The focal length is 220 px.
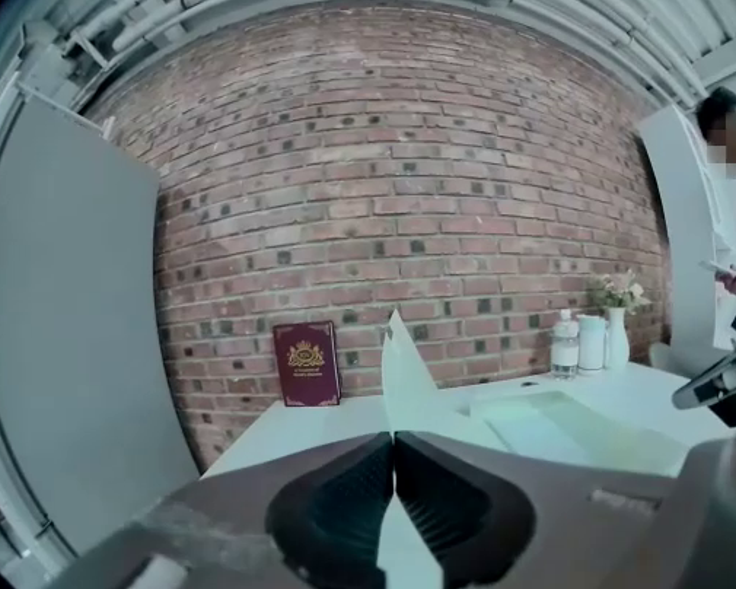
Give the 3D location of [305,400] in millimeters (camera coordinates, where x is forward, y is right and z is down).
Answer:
(519, -166, 271)

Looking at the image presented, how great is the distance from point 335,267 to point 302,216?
0.562 ft

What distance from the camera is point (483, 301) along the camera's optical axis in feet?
1.860

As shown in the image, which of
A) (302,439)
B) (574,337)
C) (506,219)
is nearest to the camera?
(302,439)

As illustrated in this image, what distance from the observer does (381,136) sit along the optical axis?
1.904 ft

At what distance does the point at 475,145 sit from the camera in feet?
1.881

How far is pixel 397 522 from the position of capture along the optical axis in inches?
7.19

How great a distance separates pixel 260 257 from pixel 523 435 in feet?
2.445

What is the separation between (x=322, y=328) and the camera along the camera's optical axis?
1.725ft

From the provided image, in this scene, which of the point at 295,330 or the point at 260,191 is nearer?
the point at 295,330

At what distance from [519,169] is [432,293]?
0.508 meters

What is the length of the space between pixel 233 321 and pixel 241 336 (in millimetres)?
47

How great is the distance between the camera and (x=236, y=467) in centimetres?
28.4

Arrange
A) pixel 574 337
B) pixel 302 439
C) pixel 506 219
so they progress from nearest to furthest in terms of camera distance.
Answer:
pixel 302 439
pixel 574 337
pixel 506 219

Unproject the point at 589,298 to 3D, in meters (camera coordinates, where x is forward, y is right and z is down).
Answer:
(0.552, 0.767, -0.010)

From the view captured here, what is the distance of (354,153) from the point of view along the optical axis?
1.907ft

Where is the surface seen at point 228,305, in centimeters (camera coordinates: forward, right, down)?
(58.1, -40.4, 2.4)

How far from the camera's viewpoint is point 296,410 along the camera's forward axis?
0.503m

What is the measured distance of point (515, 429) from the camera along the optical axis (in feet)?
1.045

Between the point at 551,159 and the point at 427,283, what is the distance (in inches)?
25.83

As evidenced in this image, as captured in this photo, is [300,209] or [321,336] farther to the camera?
[300,209]

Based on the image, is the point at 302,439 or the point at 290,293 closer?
the point at 302,439

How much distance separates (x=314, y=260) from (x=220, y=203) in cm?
35.6
